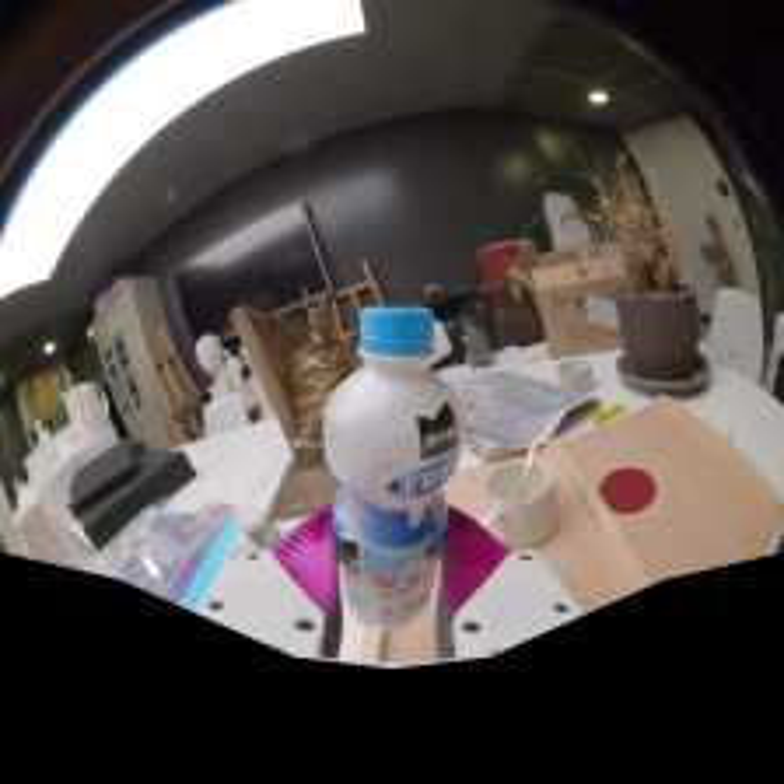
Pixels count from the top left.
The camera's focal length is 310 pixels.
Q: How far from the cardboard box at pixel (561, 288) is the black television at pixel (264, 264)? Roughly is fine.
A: 233 centimeters or so.
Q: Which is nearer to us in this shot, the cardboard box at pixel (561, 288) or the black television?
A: It's the cardboard box.
